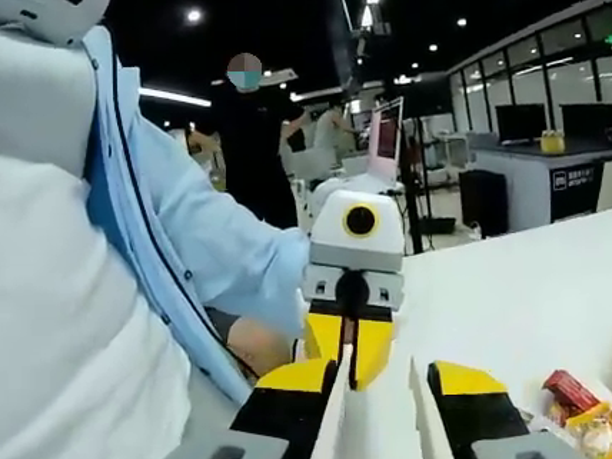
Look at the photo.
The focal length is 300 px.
- What is the distance between the camera and point <495, 43>? Roughly is fine.
- I'd estimate 12 ft.
- How far apart are point <176, 32> and point <549, 109> in real space, point to point? Roughly is fine.
- I get 17 ft.
- Is the camera more than 20 ft away from point <549, 109>? (yes/no)
- No.
- What depth would a depth sensor at the camera report for point <176, 32>? Roughly is fine.
- Its depth is about 9 ft.
- Which is closer: point <122, 180>, point <371, 356>?
- It's point <371, 356>.
